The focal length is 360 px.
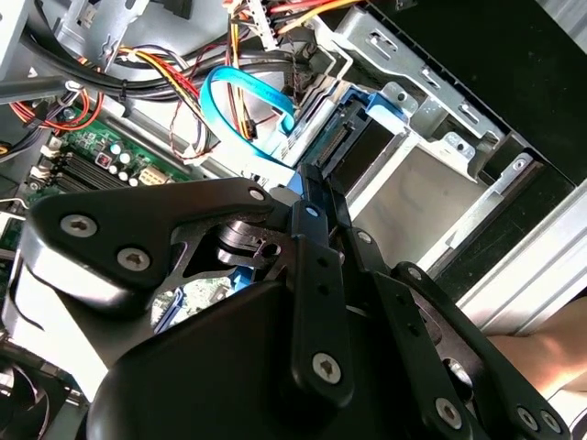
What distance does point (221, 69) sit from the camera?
0.571 ft

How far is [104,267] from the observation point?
0.07 m

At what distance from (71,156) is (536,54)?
12.31 inches

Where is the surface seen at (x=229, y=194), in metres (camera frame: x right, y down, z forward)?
(-0.018, -0.007, 0.107)

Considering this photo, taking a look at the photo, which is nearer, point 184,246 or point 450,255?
point 184,246

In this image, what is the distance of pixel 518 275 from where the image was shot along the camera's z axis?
0.38m

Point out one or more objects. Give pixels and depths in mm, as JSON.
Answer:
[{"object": "bay walls", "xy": [413, 173], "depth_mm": 273}]

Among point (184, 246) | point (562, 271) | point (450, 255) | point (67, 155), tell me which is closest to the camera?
point (184, 246)

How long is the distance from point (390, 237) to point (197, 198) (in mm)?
186

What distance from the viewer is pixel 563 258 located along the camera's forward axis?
14.73 inches

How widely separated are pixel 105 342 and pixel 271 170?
101mm

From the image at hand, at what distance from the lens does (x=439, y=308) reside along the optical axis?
10.8 centimetres

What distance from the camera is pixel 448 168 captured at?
0.23 m

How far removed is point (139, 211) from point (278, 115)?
216 mm

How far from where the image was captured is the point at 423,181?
0.25m

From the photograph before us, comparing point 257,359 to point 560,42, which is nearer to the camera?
point 257,359

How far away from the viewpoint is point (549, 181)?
0.15 metres

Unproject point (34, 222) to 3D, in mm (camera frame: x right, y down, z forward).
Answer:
(-49, 1, 68)
